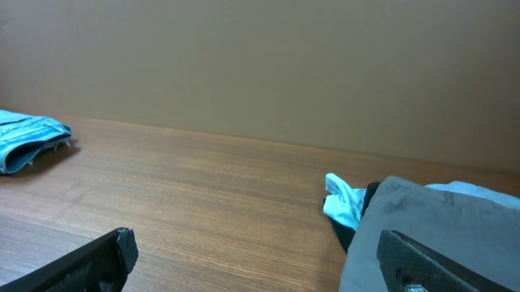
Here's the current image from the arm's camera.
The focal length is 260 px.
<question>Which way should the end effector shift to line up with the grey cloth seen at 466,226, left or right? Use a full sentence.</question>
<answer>To line up with the grey cloth seen at 466,226, the gripper must shift right.</answer>
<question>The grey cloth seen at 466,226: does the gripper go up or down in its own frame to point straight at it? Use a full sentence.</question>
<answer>To aim directly at the grey cloth seen at 466,226, the end effector must shift, in its own frame, down.</answer>
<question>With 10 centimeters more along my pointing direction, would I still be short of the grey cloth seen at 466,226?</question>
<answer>yes</answer>
